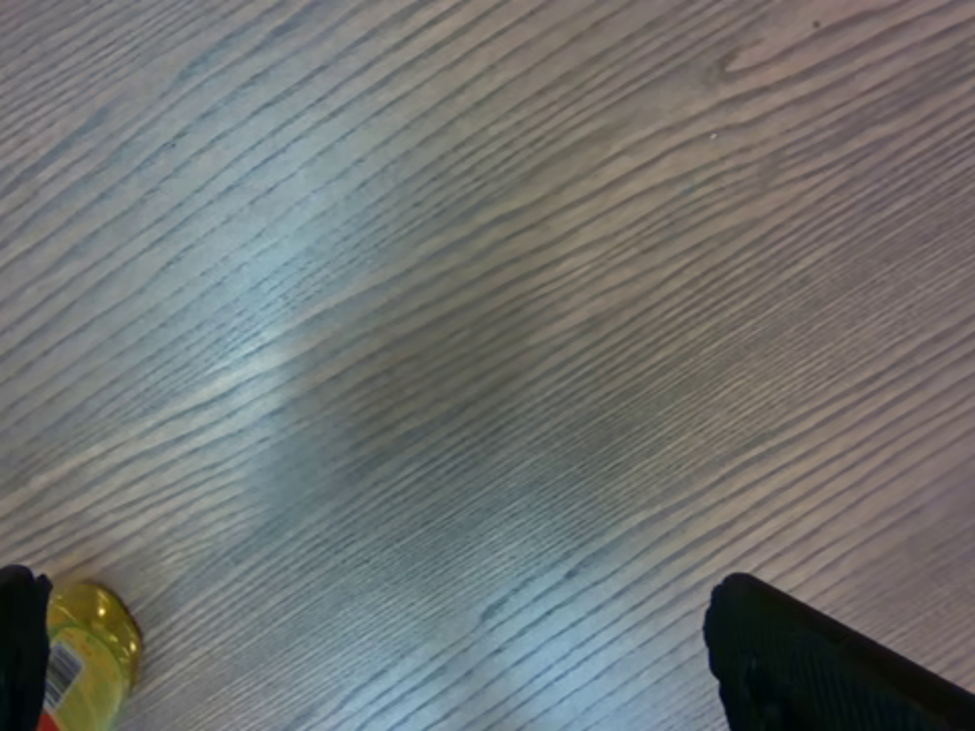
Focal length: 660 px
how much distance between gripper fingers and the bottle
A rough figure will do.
about 236 millimeters
